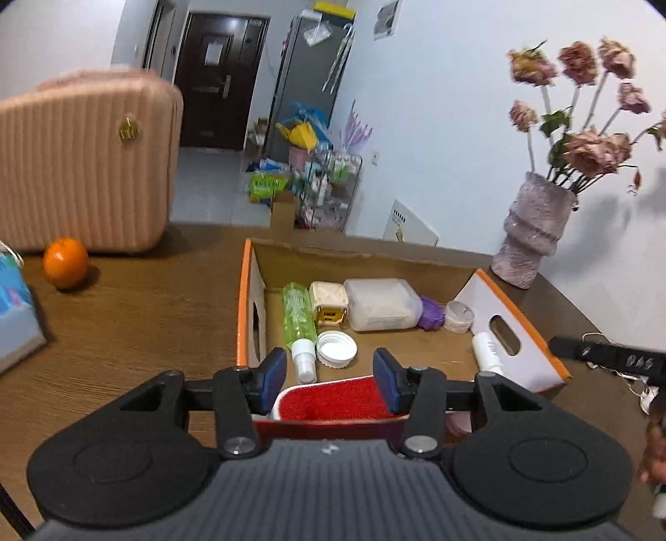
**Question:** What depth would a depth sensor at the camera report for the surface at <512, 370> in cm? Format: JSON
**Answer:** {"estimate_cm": 32.3}

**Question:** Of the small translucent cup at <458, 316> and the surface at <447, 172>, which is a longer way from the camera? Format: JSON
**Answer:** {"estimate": "surface at <447, 172>"}

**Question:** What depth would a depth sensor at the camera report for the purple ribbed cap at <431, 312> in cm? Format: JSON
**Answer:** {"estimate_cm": 38.8}

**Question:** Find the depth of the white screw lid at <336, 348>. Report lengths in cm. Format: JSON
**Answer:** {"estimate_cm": 30.1}

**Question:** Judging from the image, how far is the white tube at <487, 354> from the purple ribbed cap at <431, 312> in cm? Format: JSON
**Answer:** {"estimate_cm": 9.3}

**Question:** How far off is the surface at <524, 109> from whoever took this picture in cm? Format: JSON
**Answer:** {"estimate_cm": 44.9}

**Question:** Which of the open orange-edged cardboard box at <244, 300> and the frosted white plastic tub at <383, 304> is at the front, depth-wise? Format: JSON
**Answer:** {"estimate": "open orange-edged cardboard box"}

